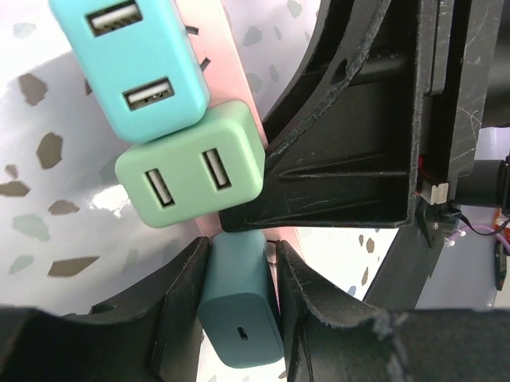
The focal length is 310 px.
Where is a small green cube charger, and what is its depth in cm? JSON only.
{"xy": [201, 170], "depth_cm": 8.4}
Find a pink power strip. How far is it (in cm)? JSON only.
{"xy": [213, 43], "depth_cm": 11.0}
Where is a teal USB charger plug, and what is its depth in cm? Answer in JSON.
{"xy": [237, 314], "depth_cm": 11.1}
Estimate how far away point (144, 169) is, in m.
0.081
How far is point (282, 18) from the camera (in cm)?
19.9
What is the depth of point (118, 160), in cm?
8.3
